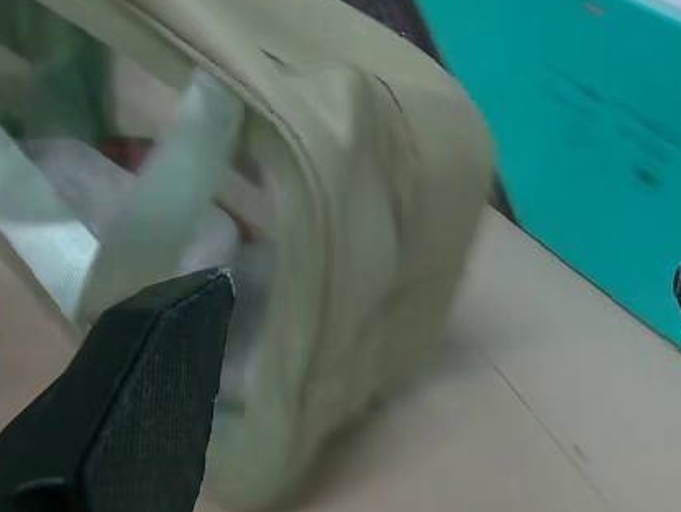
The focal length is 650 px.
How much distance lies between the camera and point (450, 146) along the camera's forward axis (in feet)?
0.668

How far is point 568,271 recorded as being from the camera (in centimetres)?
39.4

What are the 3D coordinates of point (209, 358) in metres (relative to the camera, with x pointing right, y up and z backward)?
(-0.018, -0.014, -0.093)

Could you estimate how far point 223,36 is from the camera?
0.177m

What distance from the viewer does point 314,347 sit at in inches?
7.29

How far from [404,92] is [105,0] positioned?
0.095 m

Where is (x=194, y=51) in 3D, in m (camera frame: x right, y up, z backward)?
(-0.039, 0.055, -0.174)

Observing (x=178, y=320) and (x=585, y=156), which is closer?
(x=178, y=320)

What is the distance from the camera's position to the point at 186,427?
0.083 m

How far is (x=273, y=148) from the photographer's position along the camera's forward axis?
0.540 feet

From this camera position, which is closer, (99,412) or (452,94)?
(99,412)

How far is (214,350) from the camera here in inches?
3.78

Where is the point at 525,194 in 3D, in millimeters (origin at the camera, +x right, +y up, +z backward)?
(122, 40, -414)

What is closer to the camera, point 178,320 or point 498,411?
point 178,320

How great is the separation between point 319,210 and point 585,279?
276 mm

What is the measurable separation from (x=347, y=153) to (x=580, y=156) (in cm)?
25.1

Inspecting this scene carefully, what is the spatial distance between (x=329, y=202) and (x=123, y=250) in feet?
0.184

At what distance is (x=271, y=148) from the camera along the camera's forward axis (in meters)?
0.165

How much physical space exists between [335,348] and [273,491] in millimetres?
59

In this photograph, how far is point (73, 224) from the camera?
25.9 cm

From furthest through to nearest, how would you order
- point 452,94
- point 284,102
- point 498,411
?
point 498,411
point 452,94
point 284,102

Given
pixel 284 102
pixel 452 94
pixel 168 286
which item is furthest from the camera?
pixel 452 94

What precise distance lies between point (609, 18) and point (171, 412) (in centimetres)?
34.1
